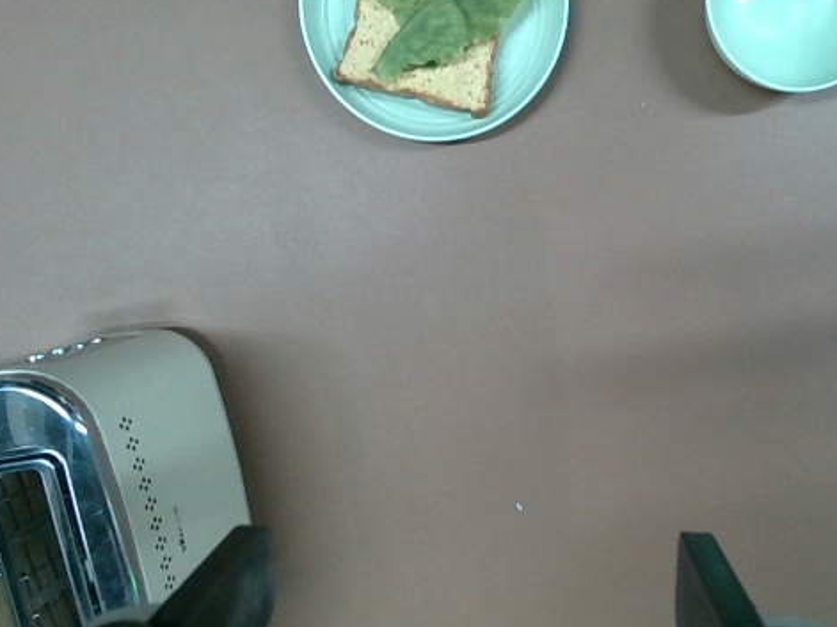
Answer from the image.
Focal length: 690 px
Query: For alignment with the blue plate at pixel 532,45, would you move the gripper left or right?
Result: Right.
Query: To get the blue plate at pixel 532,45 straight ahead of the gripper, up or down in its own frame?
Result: Up.
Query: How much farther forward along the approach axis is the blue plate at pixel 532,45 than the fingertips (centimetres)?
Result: About 37.7 centimetres.
